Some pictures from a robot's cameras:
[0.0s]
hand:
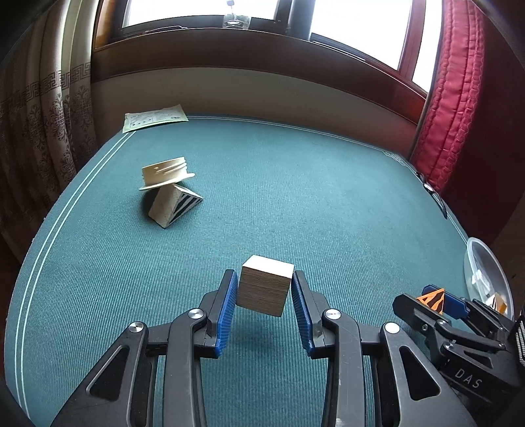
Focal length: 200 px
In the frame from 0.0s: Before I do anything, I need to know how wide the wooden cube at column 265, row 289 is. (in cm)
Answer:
3.0 cm
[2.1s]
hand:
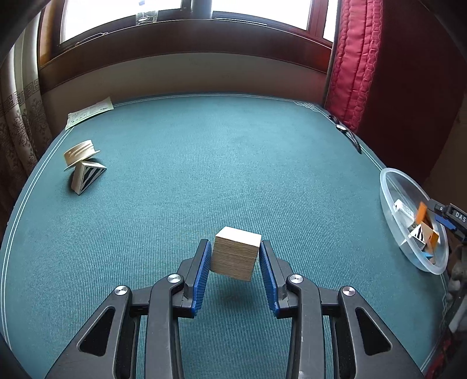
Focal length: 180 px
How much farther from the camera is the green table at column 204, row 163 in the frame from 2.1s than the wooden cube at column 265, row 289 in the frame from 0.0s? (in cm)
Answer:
11.8 cm
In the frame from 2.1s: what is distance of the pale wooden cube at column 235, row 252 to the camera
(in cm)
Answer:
11.3 cm
